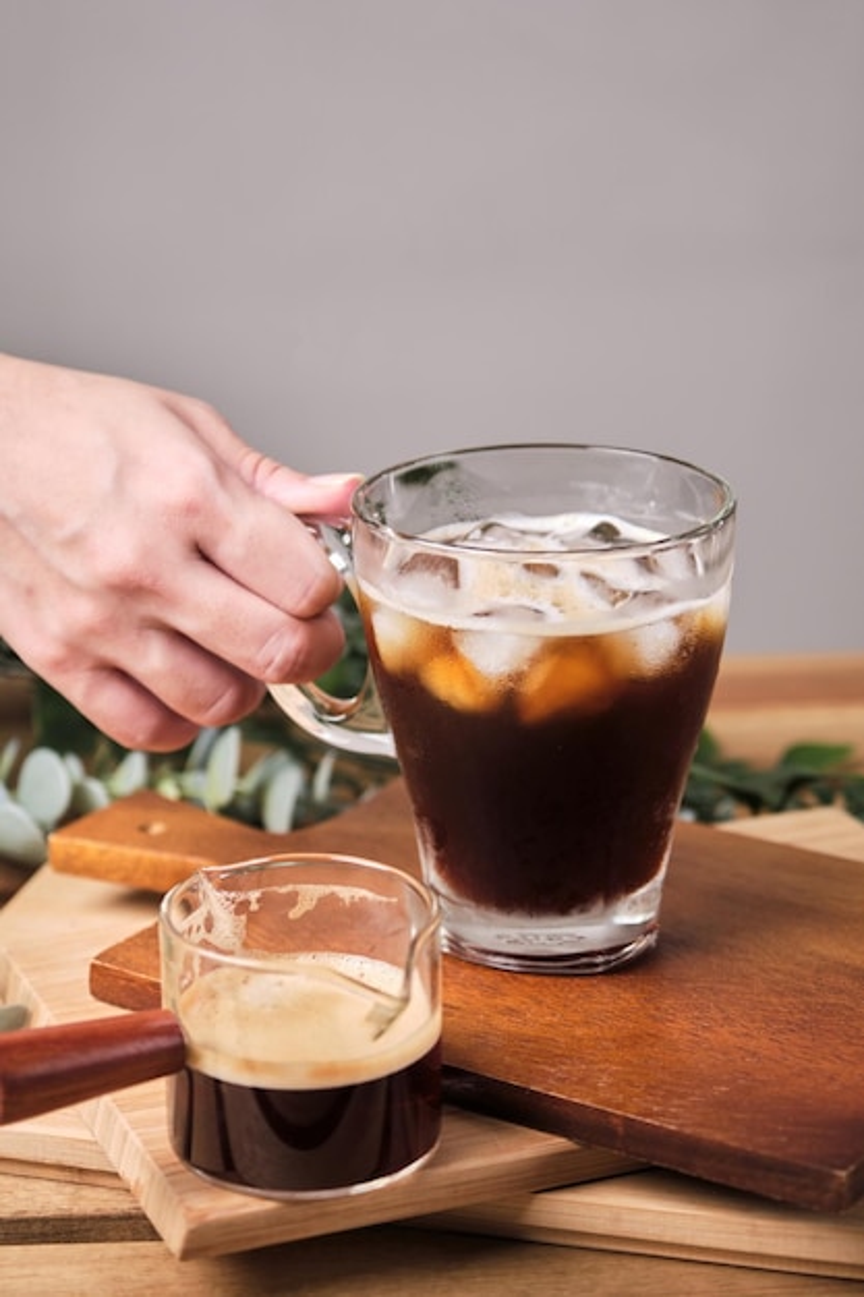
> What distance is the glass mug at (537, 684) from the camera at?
Somewhere near 25.7 in.
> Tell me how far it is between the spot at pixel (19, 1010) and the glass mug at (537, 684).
About 6.0 in apart.
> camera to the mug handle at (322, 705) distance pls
The mug handle at (322, 705) sits about 28.7 in away.
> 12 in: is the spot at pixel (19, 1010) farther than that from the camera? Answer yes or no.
yes
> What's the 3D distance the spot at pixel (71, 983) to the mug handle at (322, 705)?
It's about 3.5 in.
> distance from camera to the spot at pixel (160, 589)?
Roughly 26.7 in.
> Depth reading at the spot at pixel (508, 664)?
It's roughly 25.6 in from the lens.
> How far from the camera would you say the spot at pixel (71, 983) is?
Approximately 28.2 in.
